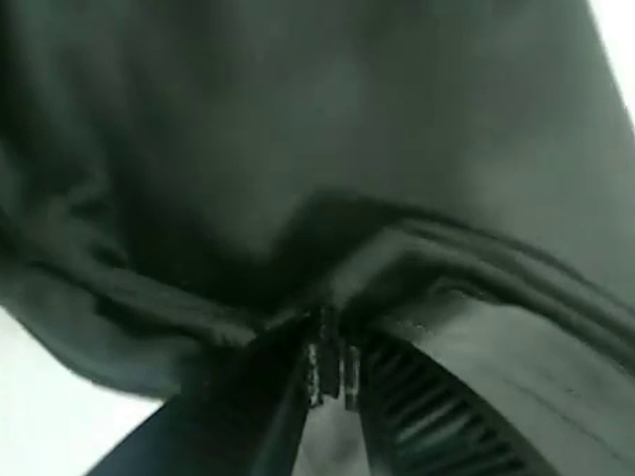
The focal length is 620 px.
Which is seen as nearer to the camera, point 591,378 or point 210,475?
point 210,475

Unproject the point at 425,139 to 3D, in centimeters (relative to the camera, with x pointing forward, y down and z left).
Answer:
(13.8, -2.2, -2.4)

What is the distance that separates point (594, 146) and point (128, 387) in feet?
0.40

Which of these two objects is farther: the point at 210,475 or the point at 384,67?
the point at 384,67

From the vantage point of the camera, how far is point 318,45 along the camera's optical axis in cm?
13.2

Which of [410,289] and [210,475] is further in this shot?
[410,289]

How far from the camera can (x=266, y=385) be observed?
109mm

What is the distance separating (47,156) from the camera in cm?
13.6

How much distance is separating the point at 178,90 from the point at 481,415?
8.8 cm

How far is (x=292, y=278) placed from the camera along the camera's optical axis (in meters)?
0.14

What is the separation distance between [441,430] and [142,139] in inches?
3.39

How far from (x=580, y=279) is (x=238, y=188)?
83 millimetres

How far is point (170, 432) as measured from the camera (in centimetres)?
9.5

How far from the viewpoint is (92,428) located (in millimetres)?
160

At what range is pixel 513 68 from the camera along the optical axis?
0.440 feet

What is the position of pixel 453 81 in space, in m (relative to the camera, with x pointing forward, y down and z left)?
(0.135, -0.034, -0.030)

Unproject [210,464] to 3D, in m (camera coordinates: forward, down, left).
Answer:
(0.088, 0.031, 0.015)

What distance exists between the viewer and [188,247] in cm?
14.3

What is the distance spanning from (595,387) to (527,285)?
0.104 feet

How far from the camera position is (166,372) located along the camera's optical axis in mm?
146

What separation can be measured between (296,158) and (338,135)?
0.034 ft
